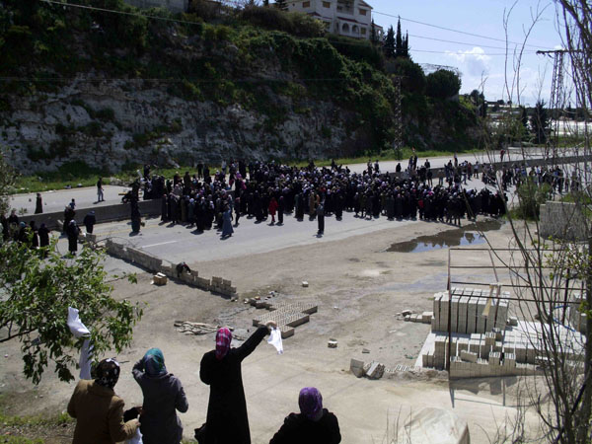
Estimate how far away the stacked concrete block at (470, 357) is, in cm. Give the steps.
Edge pixels: (460, 354), (477, 359)
Physical span ≈ 31.6 cm
Span in the image = √((477 - 460)² + (359 - 354)²) = 18 px
Focal length ≈ 580 px
Depth = focal length × physical span / span in the image = 580 × 31.6 / 18 = 1018.2 cm
